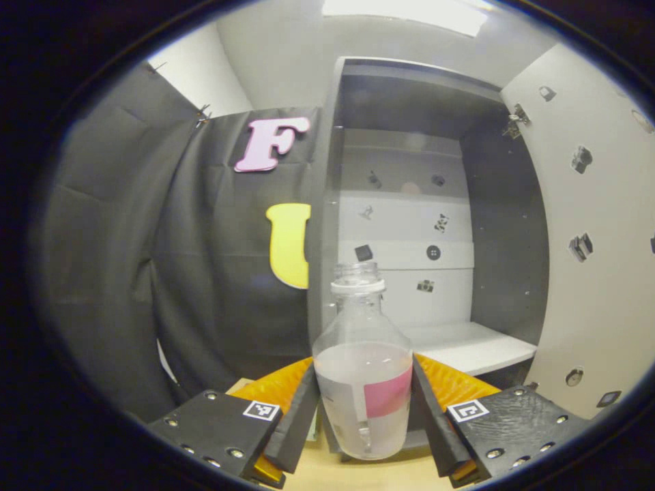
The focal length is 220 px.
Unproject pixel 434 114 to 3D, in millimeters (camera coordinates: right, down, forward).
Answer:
(259, -392, 419)

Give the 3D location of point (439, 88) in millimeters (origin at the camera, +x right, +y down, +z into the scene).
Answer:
(213, -380, 298)

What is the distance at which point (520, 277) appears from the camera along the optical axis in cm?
29.5

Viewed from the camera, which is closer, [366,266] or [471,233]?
[366,266]

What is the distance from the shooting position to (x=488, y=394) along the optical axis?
0.058 metres

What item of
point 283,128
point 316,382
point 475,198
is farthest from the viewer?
point 283,128

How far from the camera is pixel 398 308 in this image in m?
0.500

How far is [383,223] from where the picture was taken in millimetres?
537

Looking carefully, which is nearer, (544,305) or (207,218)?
(544,305)

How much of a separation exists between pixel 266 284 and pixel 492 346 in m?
0.666

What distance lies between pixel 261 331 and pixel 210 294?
0.788 feet

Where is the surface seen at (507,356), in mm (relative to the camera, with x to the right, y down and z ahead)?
(283, 213, 220)

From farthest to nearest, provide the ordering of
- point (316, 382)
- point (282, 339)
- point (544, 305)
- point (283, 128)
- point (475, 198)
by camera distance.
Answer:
point (283, 128) → point (282, 339) → point (475, 198) → point (544, 305) → point (316, 382)

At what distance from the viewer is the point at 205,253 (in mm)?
724

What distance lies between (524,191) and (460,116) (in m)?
0.287

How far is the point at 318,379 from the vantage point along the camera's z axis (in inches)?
4.23

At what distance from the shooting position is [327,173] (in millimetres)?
242

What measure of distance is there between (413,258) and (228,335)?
0.697m

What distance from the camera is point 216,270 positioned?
2.344 feet

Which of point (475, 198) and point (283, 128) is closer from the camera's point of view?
point (475, 198)

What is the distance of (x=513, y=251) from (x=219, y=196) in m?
0.957

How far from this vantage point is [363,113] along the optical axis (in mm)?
477

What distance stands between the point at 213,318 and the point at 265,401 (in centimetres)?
75.9
